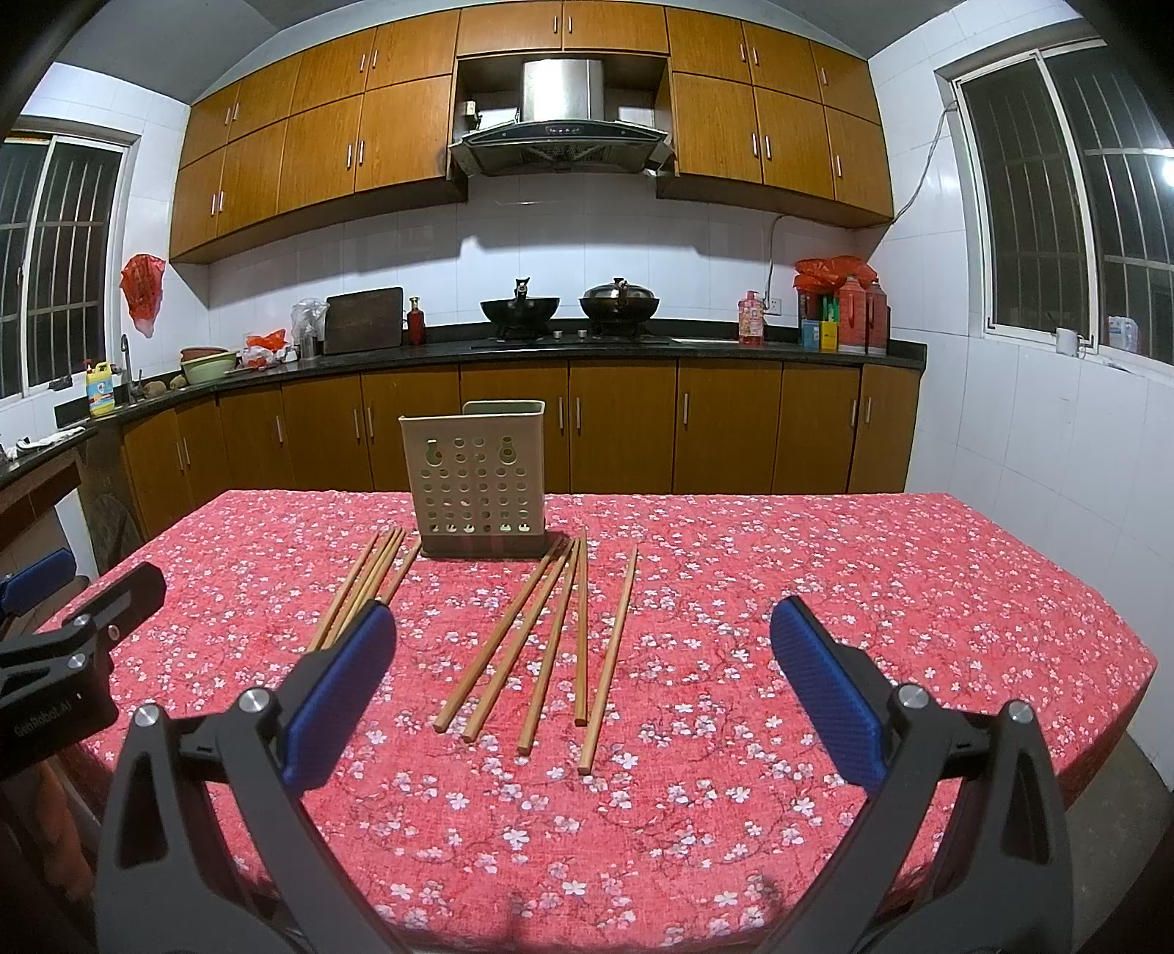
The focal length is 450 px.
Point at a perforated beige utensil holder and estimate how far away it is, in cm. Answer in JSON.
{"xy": [475, 465], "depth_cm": 39.9}
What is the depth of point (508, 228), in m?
1.817
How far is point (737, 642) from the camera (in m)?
0.305
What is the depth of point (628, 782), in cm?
19.9
